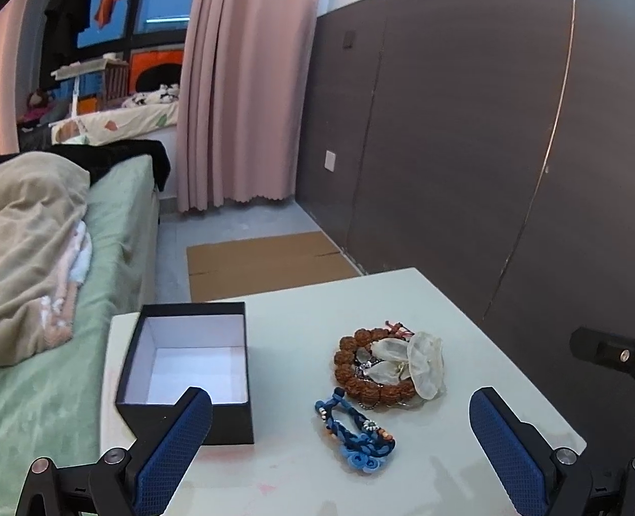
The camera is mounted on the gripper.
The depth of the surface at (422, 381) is 252 millimetres.
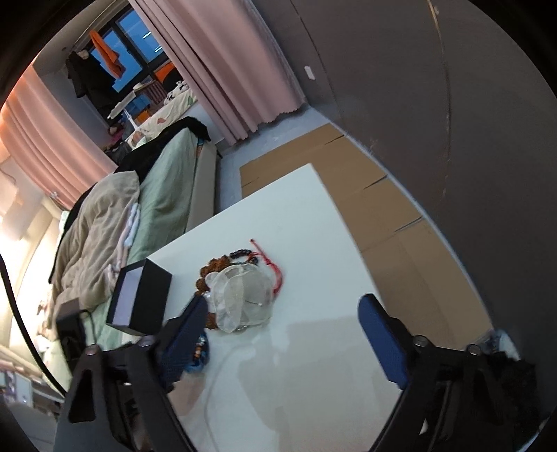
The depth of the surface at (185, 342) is 82 millimetres.
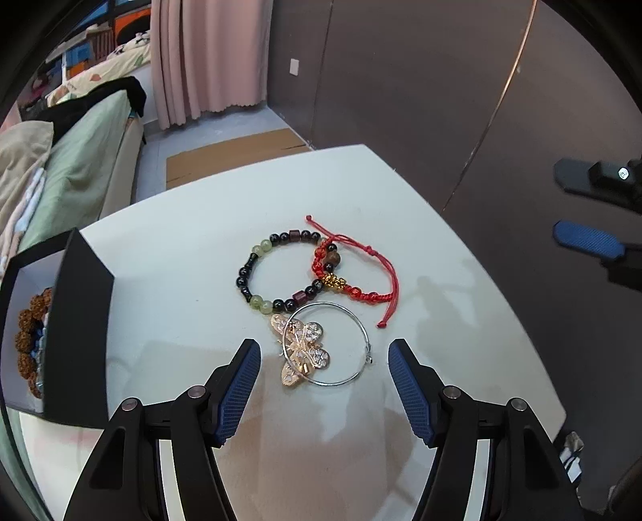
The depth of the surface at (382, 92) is 565 millimetres.
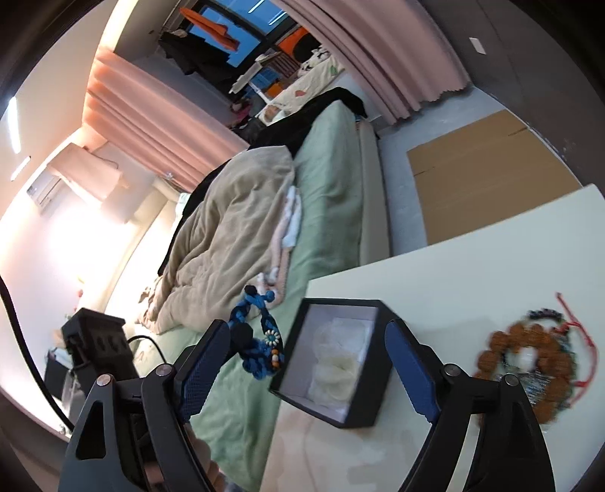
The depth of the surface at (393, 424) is 166 millimetres.
